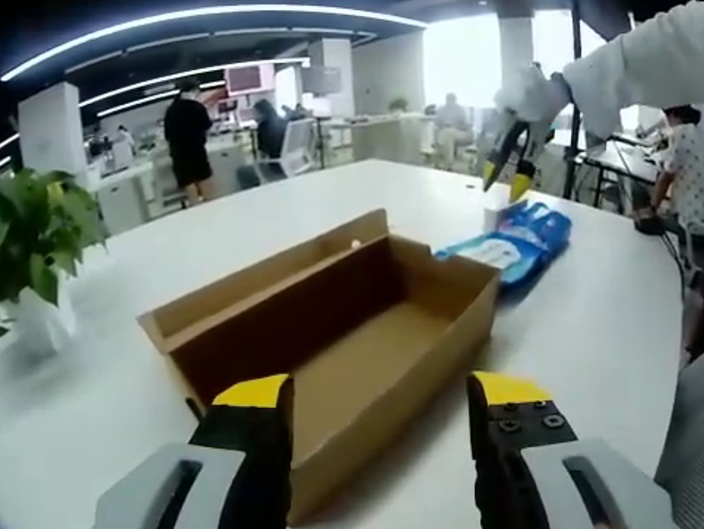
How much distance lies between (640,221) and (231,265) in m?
0.901

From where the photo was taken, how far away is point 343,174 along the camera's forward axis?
1.078m

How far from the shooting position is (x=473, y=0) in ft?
10.084

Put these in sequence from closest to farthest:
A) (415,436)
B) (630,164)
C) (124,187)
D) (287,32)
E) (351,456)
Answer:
1. (351,456)
2. (415,436)
3. (630,164)
4. (124,187)
5. (287,32)

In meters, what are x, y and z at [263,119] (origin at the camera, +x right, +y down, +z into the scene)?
(-0.858, -1.336, 2.582)

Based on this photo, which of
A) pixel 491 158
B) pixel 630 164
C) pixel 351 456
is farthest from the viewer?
pixel 630 164

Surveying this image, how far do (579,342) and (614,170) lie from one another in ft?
2.349

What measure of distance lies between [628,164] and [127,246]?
1.587 m

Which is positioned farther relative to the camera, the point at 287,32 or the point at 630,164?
the point at 287,32

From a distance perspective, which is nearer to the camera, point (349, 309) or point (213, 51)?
point (349, 309)

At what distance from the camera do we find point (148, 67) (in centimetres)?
402.6

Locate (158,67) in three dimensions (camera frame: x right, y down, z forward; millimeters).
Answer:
(-3927, -3661, 4213)

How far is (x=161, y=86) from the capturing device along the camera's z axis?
15.101ft

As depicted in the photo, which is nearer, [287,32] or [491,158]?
[491,158]

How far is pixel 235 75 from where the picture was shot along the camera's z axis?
263.1cm

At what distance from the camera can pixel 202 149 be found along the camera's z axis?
93.85 inches

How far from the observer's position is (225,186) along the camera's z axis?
9.041ft

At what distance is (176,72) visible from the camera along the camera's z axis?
459.5 cm

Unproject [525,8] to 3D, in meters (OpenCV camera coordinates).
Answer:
(2.476, -3.799, 2.825)

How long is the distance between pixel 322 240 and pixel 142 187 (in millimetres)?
2992

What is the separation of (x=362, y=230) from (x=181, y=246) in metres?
0.475

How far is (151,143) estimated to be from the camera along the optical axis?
4.580 metres

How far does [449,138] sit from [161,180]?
11.301 ft
